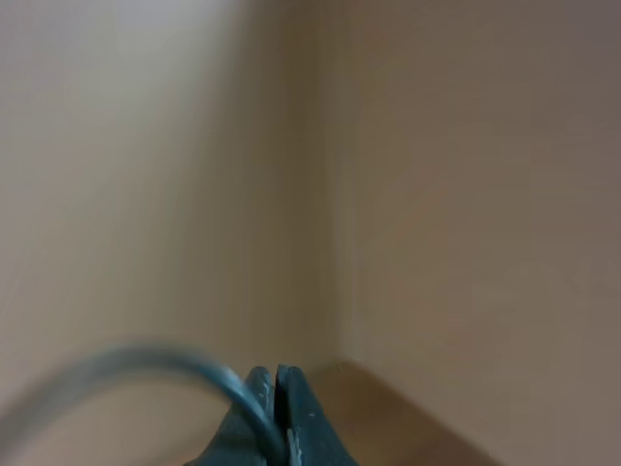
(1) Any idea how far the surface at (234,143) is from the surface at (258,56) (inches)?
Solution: 4.7in
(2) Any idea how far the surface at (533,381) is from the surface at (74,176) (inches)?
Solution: 22.1in
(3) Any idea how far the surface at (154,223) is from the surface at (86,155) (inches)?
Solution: 4.5in
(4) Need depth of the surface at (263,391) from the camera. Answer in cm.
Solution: 7.7cm
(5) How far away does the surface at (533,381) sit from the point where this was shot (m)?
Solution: 0.476m
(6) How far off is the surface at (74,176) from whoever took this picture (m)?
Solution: 0.459m
